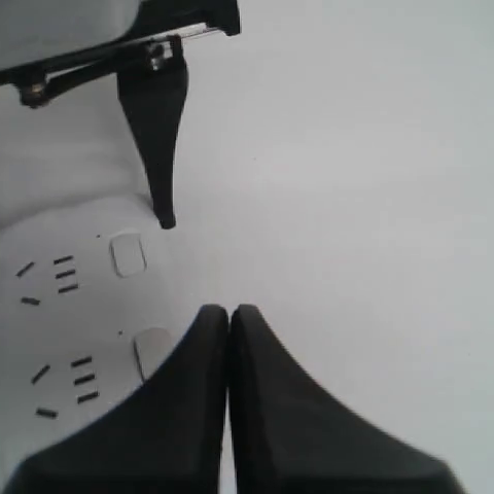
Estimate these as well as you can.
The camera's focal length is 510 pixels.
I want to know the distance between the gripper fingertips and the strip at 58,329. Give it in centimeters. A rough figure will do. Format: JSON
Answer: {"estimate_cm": 9}
